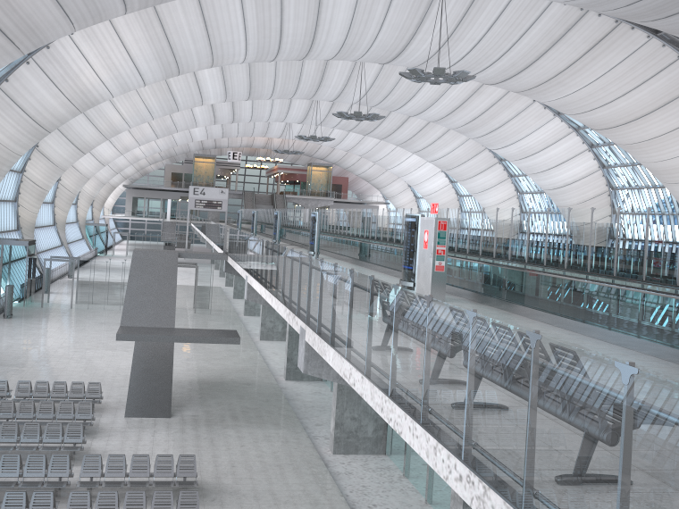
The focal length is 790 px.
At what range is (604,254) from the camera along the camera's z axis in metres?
15.6

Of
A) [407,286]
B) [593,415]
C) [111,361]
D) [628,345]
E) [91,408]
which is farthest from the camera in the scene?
[111,361]

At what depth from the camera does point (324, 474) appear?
2076 cm

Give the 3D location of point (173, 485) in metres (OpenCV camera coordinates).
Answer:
(-3.81, 5.30, 18.42)

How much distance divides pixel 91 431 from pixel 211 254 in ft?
29.8

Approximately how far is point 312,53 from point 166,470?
3369 centimetres

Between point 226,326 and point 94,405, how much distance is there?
797 inches

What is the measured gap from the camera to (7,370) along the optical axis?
30663 mm

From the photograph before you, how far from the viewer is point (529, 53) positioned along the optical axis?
153 ft

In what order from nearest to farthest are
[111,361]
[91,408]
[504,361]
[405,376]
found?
[504,361]
[405,376]
[91,408]
[111,361]

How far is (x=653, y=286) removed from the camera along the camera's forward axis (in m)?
13.6

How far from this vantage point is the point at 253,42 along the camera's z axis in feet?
147

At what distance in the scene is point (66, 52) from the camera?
132ft

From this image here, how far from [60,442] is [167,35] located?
27.1m

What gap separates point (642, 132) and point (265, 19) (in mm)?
25695

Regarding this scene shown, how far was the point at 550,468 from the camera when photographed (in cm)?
435

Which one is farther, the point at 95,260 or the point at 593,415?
the point at 95,260

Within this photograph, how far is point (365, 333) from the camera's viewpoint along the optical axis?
8.51 meters

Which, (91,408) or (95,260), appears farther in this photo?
(95,260)

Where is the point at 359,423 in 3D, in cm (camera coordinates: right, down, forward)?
(58, 485, 2299)

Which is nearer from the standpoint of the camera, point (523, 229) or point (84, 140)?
point (523, 229)

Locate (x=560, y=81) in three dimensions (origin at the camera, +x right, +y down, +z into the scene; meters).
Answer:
(13.78, -10.77, 49.10)

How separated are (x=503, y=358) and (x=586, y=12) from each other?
139 feet
